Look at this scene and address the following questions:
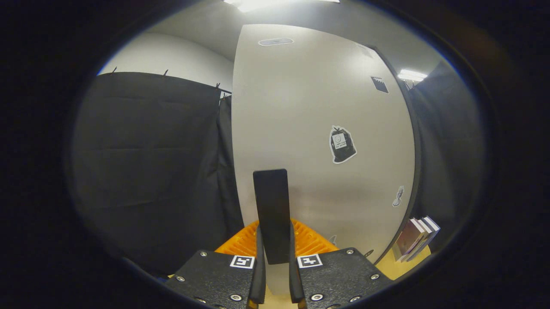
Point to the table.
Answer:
[397, 266]

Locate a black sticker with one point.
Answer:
(341,144)

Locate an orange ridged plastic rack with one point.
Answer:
(309, 240)

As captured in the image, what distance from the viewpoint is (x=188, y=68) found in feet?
3.72
